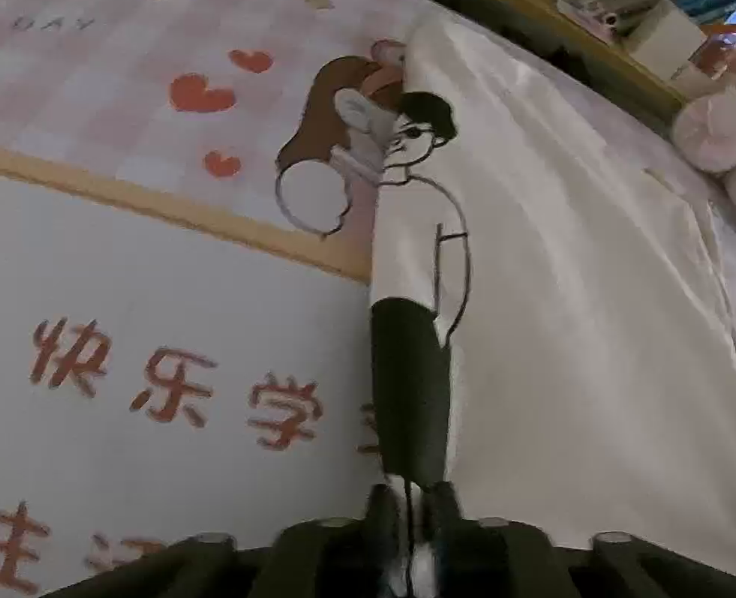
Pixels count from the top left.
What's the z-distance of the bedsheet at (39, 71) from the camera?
8.7 inches
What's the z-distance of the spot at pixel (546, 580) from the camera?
2.8 inches
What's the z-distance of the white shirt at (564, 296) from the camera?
9.0 inches
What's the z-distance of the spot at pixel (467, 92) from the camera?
11.3 inches
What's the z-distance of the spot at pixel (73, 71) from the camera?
9.0 inches
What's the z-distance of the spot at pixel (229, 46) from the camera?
11.1 inches
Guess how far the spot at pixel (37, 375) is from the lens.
5.9 inches
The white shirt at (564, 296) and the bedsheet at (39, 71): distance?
10.5 inches
